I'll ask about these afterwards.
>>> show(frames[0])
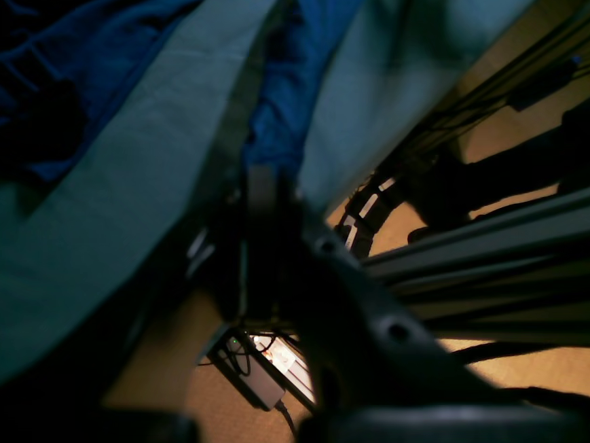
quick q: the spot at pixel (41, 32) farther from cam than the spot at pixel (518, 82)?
no

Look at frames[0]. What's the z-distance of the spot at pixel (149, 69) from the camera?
roughly 29.7 centimetres

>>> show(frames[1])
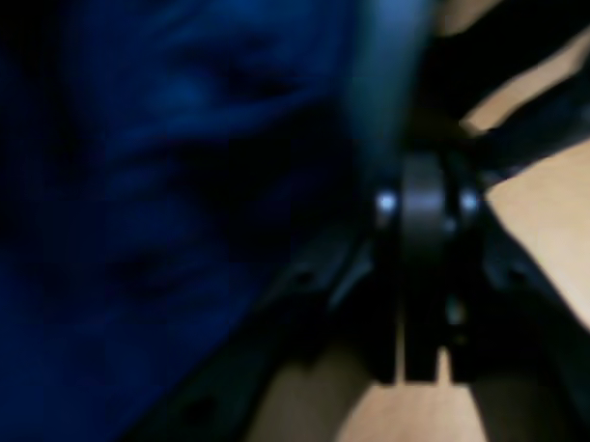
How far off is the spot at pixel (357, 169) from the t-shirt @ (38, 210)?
roughly 7.5 centimetres

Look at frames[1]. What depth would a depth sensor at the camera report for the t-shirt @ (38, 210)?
roughly 14.0 centimetres

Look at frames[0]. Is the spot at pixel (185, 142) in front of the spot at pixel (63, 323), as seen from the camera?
no

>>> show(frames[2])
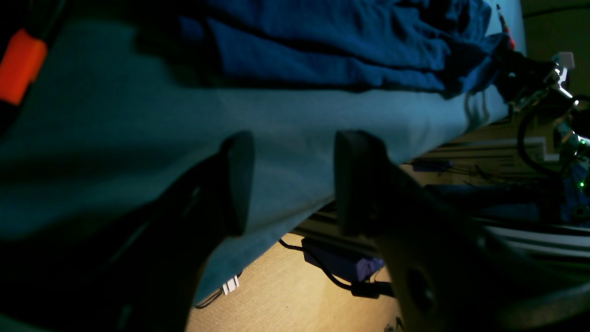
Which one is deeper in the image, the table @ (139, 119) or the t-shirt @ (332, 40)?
the t-shirt

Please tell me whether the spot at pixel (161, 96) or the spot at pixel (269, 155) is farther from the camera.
the spot at pixel (269, 155)

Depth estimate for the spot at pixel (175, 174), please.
roughly 12.9 centimetres

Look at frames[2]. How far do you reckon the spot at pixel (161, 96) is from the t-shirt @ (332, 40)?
roughly 12.6 centimetres

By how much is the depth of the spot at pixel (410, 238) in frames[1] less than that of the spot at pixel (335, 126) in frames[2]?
12.1 centimetres

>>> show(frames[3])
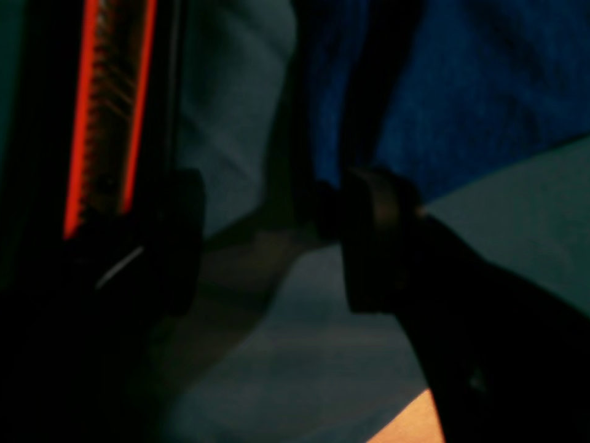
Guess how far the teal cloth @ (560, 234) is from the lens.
roughly 15.9 centimetres

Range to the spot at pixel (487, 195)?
roughly 14.3 centimetres

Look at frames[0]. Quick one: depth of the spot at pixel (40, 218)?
roughly 24.4 centimetres

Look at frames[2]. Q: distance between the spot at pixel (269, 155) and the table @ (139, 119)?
roughly 7.7 centimetres

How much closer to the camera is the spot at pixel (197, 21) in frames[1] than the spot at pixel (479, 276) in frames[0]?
8.0 centimetres

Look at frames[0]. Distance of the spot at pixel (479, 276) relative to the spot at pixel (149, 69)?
roughly 28.9 centimetres

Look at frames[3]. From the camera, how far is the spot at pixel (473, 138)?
roughly 13.3 centimetres

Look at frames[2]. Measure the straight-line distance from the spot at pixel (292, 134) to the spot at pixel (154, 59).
roughly 9.3 centimetres

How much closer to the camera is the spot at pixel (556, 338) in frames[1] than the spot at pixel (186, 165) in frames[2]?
6.8 centimetres

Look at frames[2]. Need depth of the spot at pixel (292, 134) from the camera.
roughly 18.1 centimetres

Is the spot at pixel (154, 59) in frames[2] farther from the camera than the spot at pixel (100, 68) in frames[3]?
yes

